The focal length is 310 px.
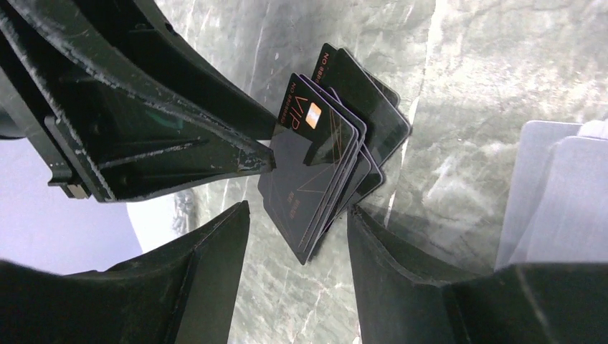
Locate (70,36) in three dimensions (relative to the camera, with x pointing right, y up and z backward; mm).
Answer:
(-86, 48, -111)

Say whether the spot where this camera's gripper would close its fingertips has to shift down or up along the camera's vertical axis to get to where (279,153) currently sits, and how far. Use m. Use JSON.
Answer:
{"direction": "up", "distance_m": 0.029}

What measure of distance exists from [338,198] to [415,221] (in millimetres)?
40

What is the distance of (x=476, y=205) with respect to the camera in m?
0.106

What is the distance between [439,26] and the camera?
0.107 metres

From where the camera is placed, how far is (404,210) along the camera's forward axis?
0.130 m

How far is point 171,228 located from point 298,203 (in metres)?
0.249

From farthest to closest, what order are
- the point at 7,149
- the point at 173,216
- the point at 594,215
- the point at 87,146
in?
the point at 7,149 → the point at 173,216 → the point at 87,146 → the point at 594,215

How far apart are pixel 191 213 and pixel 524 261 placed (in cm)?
34.2

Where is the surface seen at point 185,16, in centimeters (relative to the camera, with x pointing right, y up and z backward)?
(-12.1, 15.0, -30.1)

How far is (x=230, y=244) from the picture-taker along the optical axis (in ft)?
0.364

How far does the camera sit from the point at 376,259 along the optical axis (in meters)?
0.084

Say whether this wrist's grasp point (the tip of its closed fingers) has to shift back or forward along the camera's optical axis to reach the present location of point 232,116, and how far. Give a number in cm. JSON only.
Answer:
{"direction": "forward", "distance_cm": 3.4}

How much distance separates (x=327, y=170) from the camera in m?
0.153

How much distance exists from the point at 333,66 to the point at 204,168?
8.3 cm

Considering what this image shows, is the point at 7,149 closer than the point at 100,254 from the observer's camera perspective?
Yes

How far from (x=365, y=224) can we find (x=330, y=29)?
9.5 cm

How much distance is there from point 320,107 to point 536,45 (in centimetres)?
8.6

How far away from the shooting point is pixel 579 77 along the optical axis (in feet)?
0.263

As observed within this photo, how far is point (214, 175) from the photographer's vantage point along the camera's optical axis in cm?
16.4

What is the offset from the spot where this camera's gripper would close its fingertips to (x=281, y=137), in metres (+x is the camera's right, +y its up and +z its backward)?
(-0.011, 0.038, -0.031)

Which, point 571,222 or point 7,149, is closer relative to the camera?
point 571,222

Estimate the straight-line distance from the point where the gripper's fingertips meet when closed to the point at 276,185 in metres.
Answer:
0.046

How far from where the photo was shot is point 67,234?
1.816 ft

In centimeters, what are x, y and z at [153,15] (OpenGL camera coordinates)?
(-8.0, 8.0, -15.8)

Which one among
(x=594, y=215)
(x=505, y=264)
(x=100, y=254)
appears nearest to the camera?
(x=594, y=215)

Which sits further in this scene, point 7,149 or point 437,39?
point 7,149
